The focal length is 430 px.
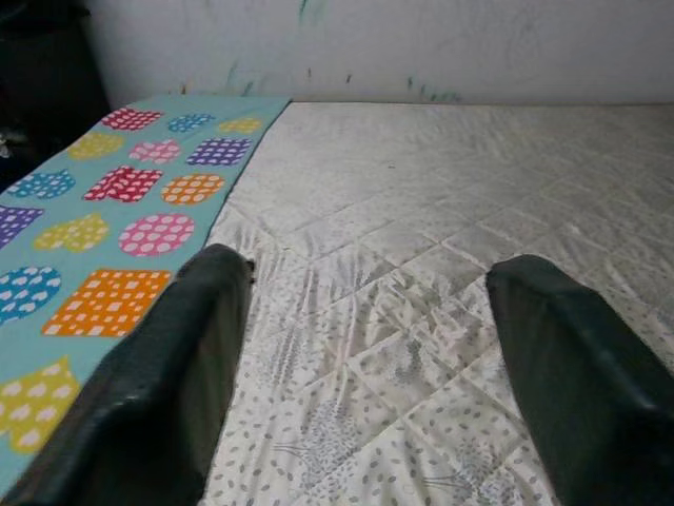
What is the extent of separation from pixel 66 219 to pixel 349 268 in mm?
550

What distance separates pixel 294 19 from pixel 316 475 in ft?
3.921

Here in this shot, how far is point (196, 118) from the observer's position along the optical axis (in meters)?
1.192

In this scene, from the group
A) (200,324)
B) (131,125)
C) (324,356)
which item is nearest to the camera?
(200,324)

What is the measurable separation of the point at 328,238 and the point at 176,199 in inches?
13.18

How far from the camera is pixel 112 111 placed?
4.673 feet

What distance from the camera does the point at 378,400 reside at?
488 mm

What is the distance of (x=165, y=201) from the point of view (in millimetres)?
851

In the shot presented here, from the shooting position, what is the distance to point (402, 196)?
854 mm

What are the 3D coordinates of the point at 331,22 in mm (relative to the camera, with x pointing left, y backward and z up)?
(22, -1226, 644)

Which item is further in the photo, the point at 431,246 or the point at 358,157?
the point at 358,157

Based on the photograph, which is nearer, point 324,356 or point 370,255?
point 324,356

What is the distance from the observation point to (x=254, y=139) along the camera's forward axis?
3.555 feet

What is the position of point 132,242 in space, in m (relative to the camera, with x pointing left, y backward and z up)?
(0.359, -0.748, 0.011)

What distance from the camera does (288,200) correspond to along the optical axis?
0.852 metres

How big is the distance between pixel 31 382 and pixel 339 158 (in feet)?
2.342

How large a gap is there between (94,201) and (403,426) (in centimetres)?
73.6

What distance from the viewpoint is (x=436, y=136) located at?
1.103m

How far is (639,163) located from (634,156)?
0.039 meters

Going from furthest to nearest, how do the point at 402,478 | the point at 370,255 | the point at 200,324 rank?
the point at 370,255 > the point at 402,478 > the point at 200,324

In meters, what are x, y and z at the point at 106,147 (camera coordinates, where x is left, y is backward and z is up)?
(0.561, -1.040, 0.247)

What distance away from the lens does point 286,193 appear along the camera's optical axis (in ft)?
2.871

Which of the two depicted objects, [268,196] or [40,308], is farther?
[268,196]
